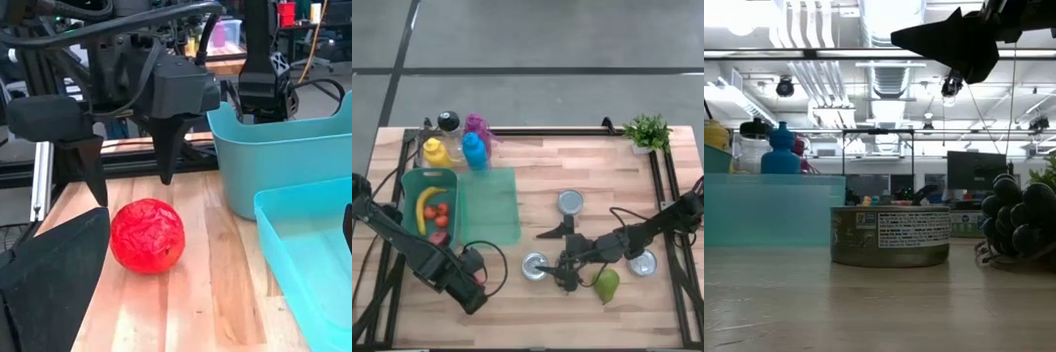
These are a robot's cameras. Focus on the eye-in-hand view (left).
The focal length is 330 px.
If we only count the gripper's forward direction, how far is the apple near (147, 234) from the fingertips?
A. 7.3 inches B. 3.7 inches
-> A. 7.3 inches
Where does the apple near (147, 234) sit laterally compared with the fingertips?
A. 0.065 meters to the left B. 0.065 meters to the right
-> A. 0.065 meters to the left
